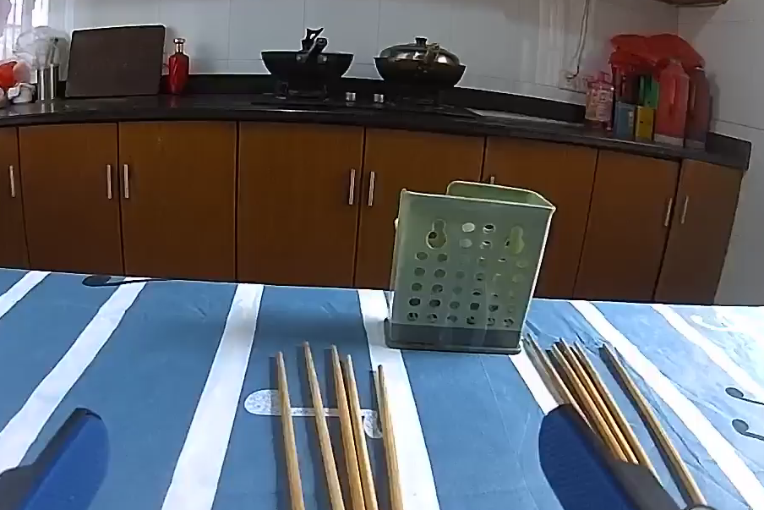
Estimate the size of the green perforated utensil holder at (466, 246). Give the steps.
Physical size ≈ 15.5 cm
Edges: (461, 350), (478, 183)
Size in pixels = √((478 − 461)² + (350 − 183)²) = 168 px
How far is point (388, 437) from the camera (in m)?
0.337
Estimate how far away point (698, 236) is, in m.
1.637
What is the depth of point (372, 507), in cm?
27.3
